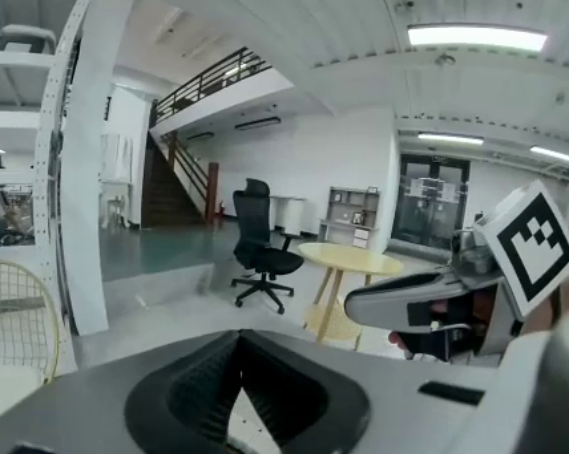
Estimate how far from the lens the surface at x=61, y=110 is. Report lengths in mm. Roughly 561 mm.
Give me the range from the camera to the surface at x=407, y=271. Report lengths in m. Around 3.593 m.
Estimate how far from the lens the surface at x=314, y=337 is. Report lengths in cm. It's 142.7 cm away.
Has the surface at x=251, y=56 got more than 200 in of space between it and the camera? No
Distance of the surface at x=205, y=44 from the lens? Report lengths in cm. It's roughly 507.9 cm from the lens.
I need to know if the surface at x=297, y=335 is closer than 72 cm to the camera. No
